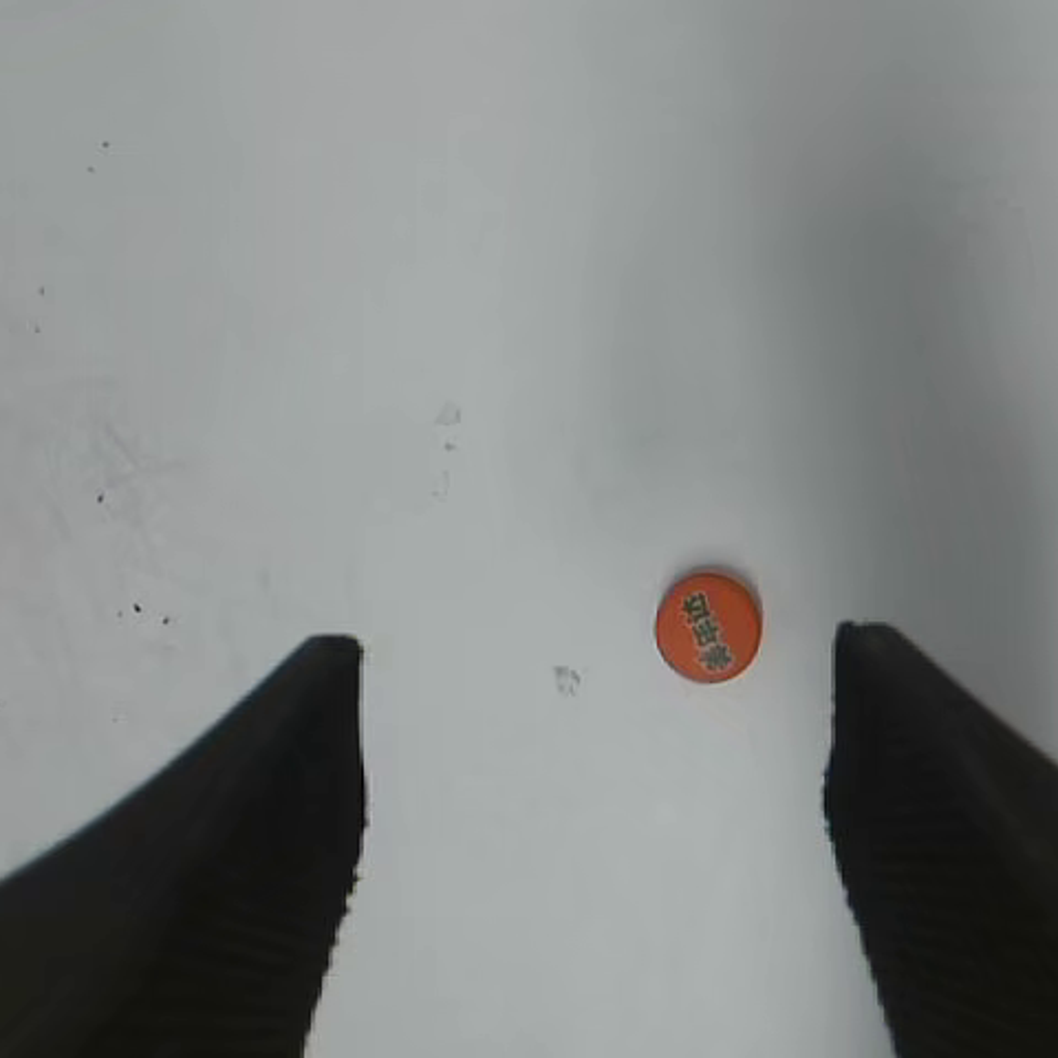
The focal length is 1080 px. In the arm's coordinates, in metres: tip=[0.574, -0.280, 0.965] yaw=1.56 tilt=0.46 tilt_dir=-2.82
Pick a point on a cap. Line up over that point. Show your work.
Cap: at (708, 627)
Where the gripper would land: (688, 589)
Error right in the picture ≈ 0.006 m
Error up in the picture ≈ -0.010 m
Picture right, in the arm's axes = (cos(yaw), sin(yaw)) = (cos(1.56), sin(1.56)) = (0.011, 1.000)
Picture up, in the arm's axes = (-sin(yaw), cos(yaw)) = (-1.000, 0.011)
Move = error right * picture right + error up * picture up = 0.006 * (0.011, 1.000) + (-0.010) * (-1.000, 0.011) = (0.010, 0.006) m
Goal = tip + move = (0.574, -0.280) + (0.010, 0.006) = (0.584, -0.274) m
Length of the move = sqrt(0.010^2 + 0.006^2) = 0.012 m
Lined up to begin with (within 0.02 m)? 0.012 < 0.02, so yes
